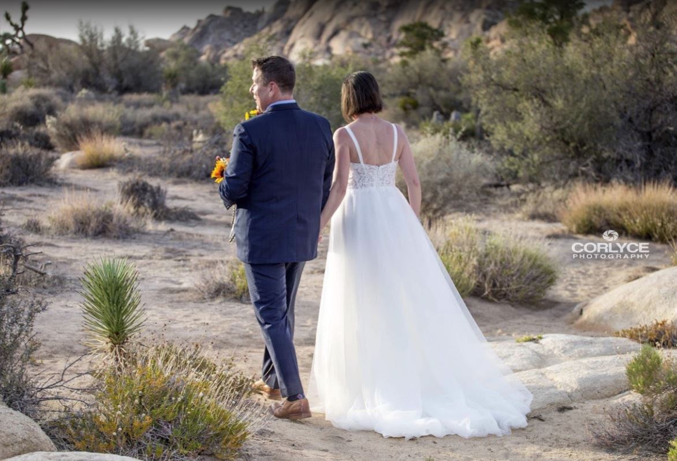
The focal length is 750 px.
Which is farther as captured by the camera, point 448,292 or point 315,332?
point 315,332

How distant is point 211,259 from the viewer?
959 centimetres

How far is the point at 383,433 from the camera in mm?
4355

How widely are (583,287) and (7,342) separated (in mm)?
7380

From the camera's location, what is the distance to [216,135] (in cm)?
1752

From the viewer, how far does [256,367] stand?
581 centimetres

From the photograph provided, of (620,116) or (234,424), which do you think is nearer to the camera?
(234,424)

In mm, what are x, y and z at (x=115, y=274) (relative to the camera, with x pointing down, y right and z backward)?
(277, -1407, -4746)

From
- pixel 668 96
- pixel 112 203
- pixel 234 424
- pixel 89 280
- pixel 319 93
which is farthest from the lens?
pixel 319 93

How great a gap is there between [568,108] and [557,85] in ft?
2.32

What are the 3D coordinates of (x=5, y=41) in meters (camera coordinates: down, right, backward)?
(-11.22, -19.73, -44.62)

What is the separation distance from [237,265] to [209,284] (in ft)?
1.44

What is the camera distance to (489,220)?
43.6 ft

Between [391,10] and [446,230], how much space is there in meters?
68.3

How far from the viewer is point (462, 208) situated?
43.0 feet

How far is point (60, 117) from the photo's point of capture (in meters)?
18.5

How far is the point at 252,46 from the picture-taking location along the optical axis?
1827 centimetres

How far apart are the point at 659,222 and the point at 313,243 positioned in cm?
831

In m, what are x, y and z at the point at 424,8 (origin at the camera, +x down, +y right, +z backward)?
(-21.09, 8.21, -71.62)

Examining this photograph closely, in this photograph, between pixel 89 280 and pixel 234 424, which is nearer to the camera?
pixel 234 424

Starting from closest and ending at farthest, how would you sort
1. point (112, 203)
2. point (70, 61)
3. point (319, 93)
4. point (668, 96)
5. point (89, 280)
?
point (89, 280) < point (112, 203) < point (668, 96) < point (319, 93) < point (70, 61)

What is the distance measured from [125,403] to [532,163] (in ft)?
41.0

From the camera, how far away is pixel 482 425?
4.41 metres
